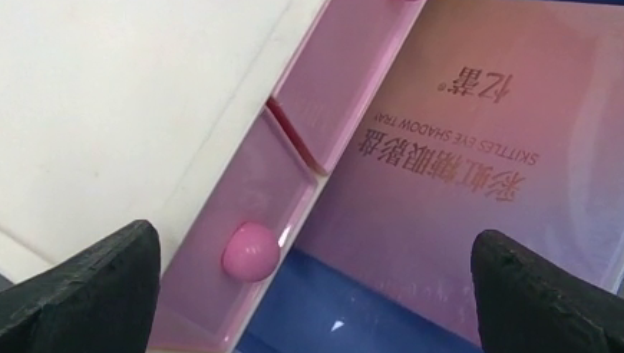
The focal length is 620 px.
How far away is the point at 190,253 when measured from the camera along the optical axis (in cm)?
18.2

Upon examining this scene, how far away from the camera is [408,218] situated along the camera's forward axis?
251 mm

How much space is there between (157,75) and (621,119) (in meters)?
0.16

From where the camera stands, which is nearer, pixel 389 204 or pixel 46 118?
pixel 46 118

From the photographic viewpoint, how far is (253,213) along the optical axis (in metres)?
0.21

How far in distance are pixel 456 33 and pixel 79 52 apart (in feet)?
0.55

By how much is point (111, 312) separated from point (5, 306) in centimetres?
2.5

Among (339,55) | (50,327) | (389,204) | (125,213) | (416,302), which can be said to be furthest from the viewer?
(389,204)

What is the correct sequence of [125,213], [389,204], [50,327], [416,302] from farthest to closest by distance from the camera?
[389,204]
[416,302]
[125,213]
[50,327]

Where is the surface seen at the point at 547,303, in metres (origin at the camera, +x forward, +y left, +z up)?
(0.098, -0.037, -0.020)

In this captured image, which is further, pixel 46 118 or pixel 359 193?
pixel 359 193

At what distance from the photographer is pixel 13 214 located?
18.5 cm

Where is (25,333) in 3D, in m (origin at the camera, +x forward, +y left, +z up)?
(0.084, 0.039, -0.021)

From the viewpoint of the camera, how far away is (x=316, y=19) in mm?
188

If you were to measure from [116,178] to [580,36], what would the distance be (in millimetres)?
189

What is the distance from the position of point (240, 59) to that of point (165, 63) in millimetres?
24

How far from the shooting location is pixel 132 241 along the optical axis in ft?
0.43

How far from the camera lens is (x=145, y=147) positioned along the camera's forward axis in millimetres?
186

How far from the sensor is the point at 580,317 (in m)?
0.09

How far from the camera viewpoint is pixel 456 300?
22.3 cm

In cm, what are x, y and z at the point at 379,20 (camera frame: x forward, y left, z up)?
(22.7, -2.5, 5.7)

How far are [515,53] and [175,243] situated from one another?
0.17 m

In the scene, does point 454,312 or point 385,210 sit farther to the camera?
point 385,210
